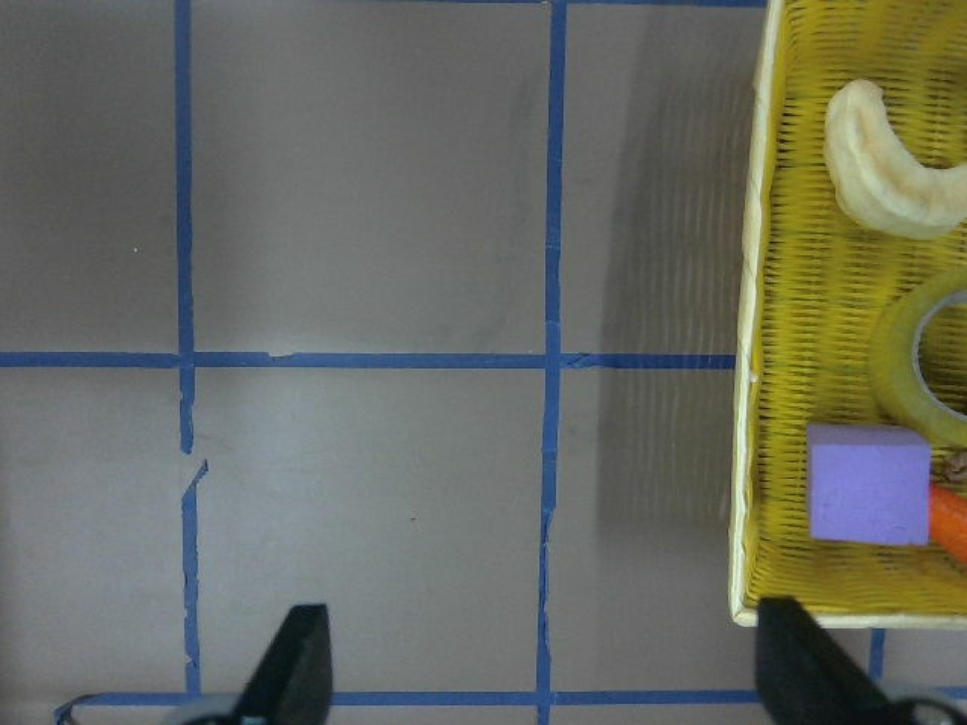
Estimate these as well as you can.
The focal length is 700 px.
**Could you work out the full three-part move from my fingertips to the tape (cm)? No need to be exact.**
23 cm to the right, 1 cm up and 26 cm forward, gripper frame.

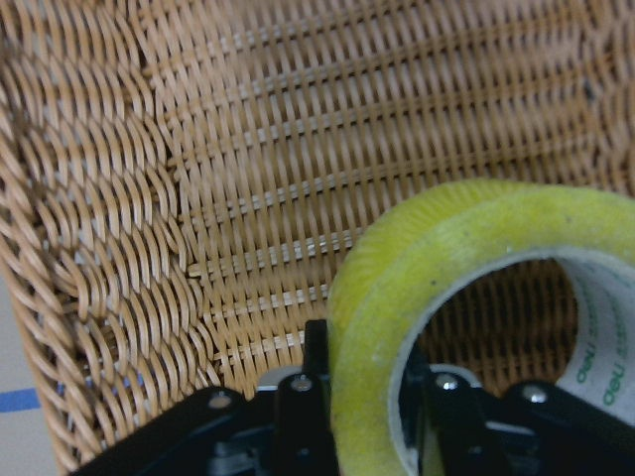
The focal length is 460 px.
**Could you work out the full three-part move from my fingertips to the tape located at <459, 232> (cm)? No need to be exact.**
2 cm to the right, 5 cm up and 4 cm back, gripper frame.

